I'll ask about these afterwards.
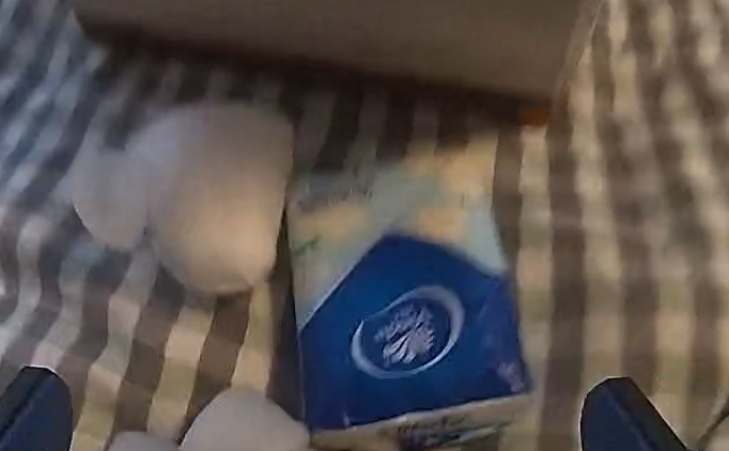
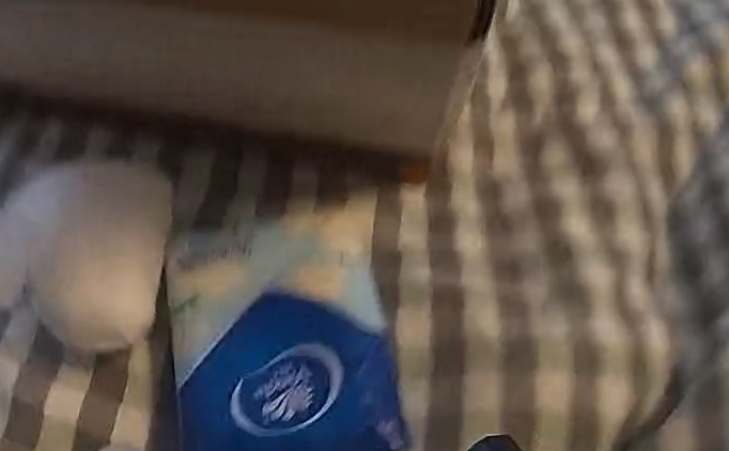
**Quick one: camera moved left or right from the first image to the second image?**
right

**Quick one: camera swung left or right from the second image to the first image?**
left

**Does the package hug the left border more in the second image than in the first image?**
yes

